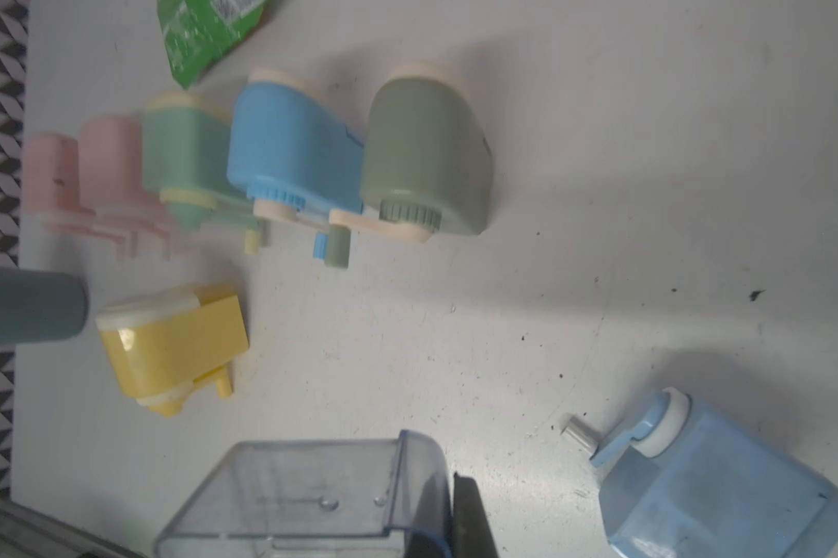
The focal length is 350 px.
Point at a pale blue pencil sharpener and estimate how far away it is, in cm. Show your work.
Position in the image: (295, 153)
Endpoints: (264, 218), (335, 117)
Apparent size = √((335 - 264)² + (218 - 117)²) = 123 px
Actual size ≈ 7.8 cm
Distance from the camera = focal length × actual size / apparent size = 350 × 7.8 / 123 = 22.2 cm
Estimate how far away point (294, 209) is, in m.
0.23
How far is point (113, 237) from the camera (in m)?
0.35
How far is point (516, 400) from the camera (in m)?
0.22
